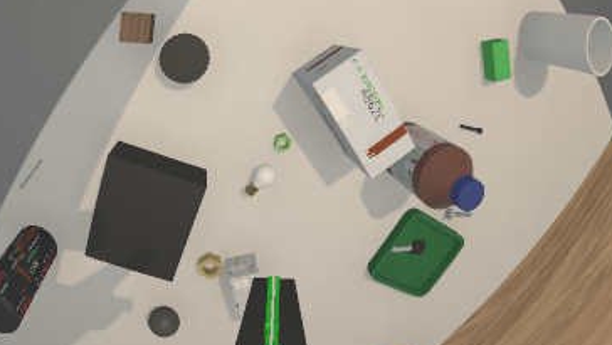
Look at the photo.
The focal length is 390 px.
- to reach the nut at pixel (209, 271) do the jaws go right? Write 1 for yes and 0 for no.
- 0
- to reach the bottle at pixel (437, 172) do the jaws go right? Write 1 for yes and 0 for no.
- 1
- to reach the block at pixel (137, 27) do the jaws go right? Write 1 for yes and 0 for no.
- 0
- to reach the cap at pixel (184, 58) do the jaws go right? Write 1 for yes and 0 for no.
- 0
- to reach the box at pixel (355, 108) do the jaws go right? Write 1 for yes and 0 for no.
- 1
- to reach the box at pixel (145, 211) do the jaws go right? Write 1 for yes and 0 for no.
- 0
